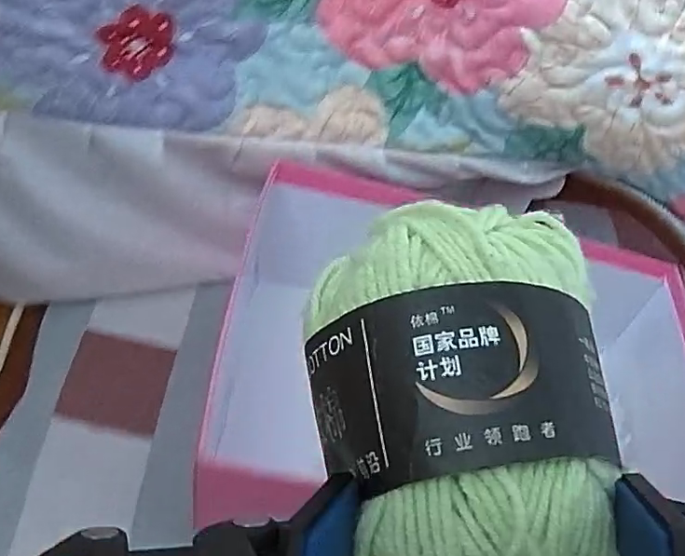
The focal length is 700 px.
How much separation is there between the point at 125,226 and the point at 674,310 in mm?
370

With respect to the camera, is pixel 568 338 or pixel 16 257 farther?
pixel 16 257

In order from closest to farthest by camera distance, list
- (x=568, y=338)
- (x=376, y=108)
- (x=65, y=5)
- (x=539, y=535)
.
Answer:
1. (x=539, y=535)
2. (x=568, y=338)
3. (x=65, y=5)
4. (x=376, y=108)

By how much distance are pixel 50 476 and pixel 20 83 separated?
0.723ft

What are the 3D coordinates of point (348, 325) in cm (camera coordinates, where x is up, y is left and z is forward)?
(-1.1, -0.1, 16.0)

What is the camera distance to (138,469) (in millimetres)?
387

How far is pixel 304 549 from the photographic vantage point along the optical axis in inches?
4.15

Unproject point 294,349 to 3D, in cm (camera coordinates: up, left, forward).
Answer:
(-4.7, 3.3, 46.5)

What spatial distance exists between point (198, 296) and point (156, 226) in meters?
0.061

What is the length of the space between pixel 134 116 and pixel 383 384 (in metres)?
0.307

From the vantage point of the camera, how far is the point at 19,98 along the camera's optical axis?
358 millimetres

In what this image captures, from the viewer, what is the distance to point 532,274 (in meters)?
0.158

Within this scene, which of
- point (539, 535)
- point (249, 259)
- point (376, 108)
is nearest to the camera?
point (539, 535)

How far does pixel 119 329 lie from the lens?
451 millimetres

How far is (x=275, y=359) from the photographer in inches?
17.94

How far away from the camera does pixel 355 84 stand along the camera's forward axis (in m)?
0.440

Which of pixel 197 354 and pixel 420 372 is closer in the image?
pixel 420 372

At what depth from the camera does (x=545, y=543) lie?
0.414 feet

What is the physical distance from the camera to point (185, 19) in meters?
0.373

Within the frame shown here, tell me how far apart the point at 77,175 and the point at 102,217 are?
33mm

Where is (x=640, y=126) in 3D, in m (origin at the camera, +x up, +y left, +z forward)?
(0.095, -0.177, 0.387)

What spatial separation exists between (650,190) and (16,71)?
411mm
